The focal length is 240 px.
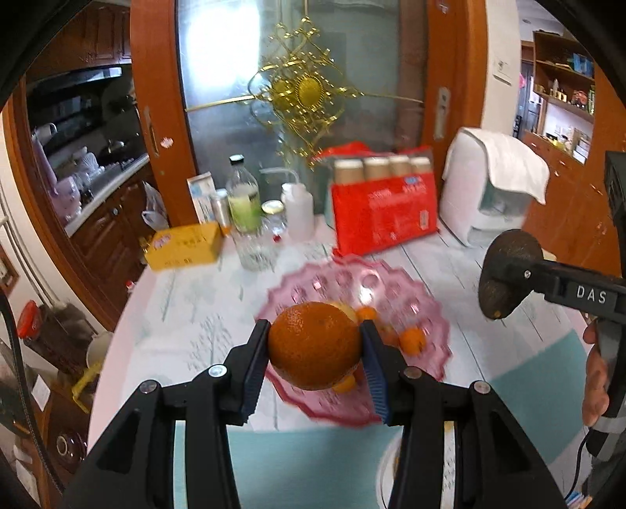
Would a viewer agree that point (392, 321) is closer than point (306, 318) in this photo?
No

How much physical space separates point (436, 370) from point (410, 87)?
62.5 centimetres

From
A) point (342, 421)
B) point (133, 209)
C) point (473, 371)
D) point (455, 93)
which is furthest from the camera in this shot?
point (133, 209)

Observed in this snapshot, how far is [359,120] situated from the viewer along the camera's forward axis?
1.678 feet

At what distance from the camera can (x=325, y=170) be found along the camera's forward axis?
0.589 metres

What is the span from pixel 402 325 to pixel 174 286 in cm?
45.7

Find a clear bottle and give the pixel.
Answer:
[245, 204]

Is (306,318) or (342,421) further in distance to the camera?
(342,421)

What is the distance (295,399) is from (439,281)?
376 millimetres

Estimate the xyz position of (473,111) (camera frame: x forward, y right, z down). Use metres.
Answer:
(0.439, 0.438, -0.417)

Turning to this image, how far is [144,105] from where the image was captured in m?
0.382

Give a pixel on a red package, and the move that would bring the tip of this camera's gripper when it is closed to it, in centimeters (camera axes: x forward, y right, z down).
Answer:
(385,213), offset (33.8, 15.2, -14.1)

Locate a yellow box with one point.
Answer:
(183,246)

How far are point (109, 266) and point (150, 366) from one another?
3.749 feet

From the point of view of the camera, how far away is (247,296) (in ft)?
1.443

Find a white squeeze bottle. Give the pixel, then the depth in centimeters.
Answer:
(298, 211), 51.7 centimeters

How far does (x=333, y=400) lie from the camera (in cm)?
26.5

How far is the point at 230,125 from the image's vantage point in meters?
0.494

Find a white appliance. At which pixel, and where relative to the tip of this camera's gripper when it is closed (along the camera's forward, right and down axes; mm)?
(487,195), offset (289, 397, -193)

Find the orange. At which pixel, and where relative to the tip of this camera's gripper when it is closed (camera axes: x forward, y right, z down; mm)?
(313, 345), offset (-35, 1, -2)

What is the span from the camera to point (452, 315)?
1.284 feet

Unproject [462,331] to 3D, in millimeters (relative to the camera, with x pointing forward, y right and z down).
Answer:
(364, 273, 120)

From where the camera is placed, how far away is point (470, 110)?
438mm
